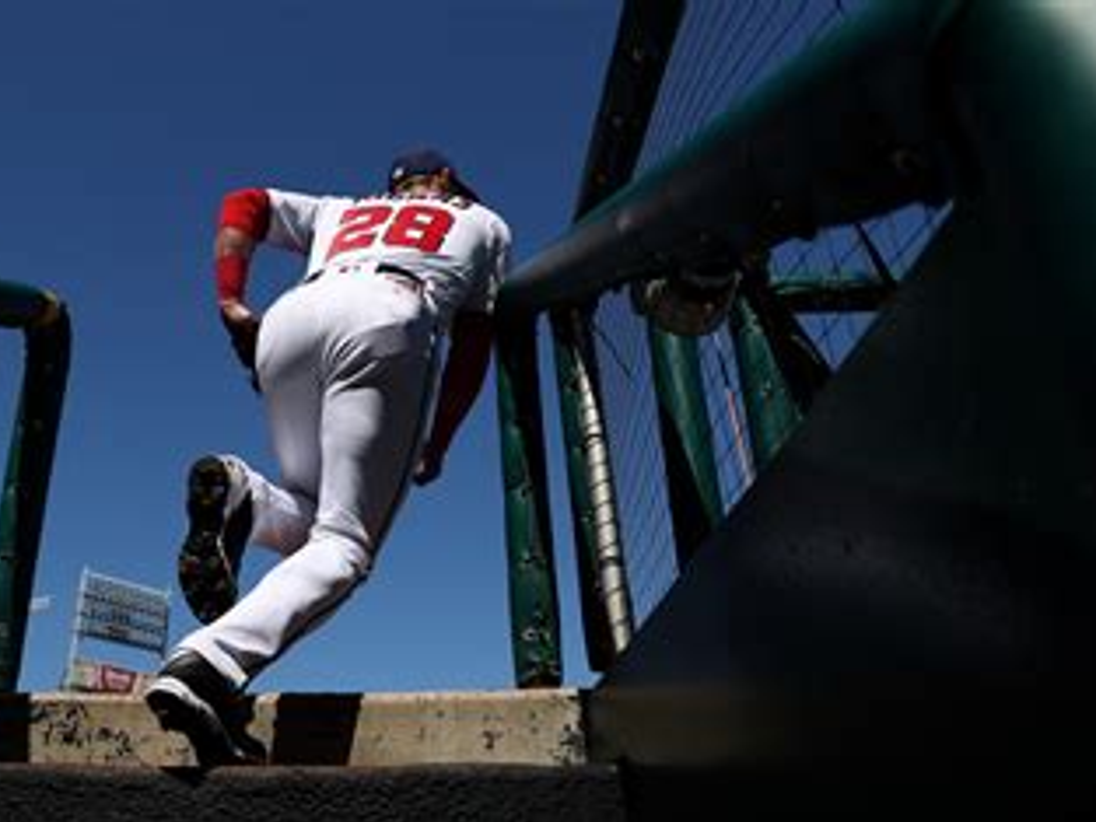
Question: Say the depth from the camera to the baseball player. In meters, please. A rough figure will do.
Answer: 2.9 metres

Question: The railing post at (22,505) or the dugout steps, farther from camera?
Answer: the railing post

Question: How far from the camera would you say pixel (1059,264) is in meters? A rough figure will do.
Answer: 1.3 metres

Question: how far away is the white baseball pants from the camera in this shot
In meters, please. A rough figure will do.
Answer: 2.9 metres

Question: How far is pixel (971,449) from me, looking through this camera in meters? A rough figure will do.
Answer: 1.3 metres

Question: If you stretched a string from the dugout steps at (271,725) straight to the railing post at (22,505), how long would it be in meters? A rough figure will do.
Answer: 1.1 metres

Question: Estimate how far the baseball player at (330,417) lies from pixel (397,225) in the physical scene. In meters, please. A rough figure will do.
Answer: 0.5 metres

